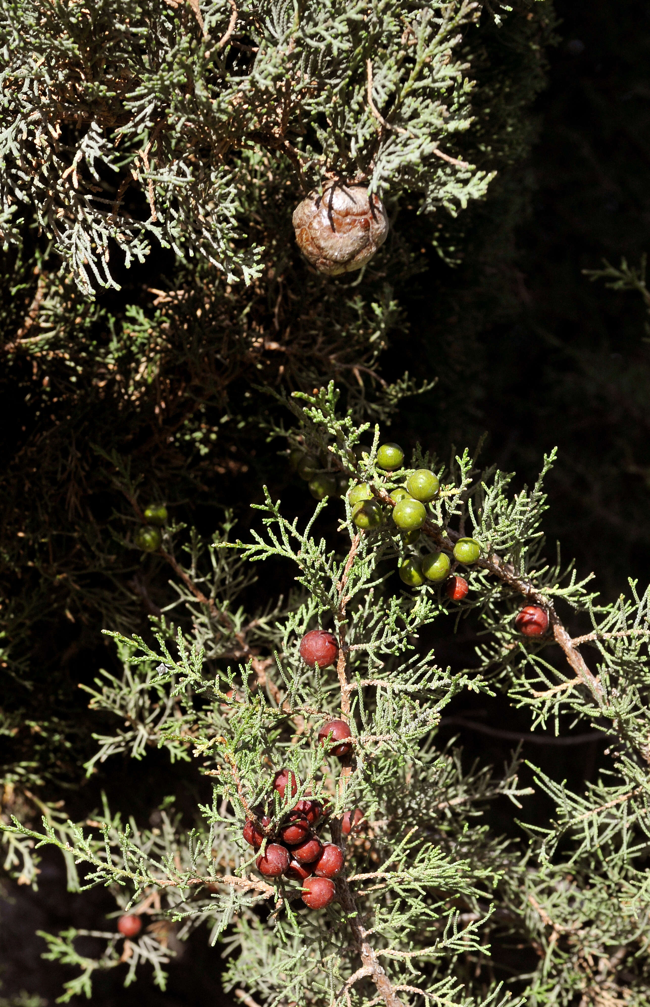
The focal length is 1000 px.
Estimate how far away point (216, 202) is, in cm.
29.4
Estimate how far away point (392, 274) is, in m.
0.40
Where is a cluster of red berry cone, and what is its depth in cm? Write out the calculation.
Position in the image: (298, 846)
Edges: (276, 773), (323, 906)
Span in the image = sqrt((323 - 276)^2 + (906 - 773)^2) = 141 px
Actual span: about 4.1 cm
Depth = focal length * actual span / span in the image = 1000 * 4.1 / 141 = 29.1 cm
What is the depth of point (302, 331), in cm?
38.1
